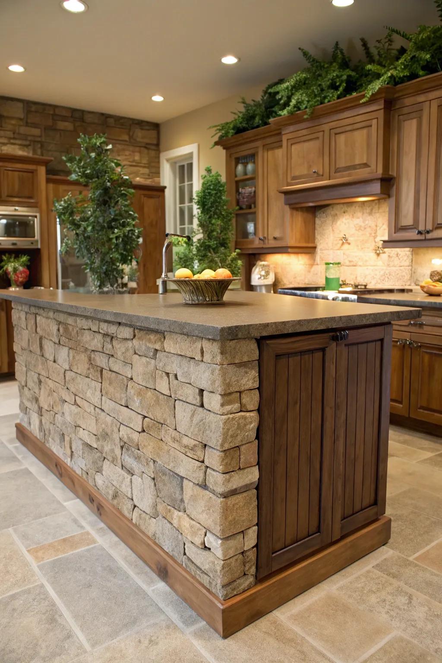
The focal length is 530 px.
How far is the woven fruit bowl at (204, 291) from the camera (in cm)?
220.1
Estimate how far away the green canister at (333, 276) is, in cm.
463.3
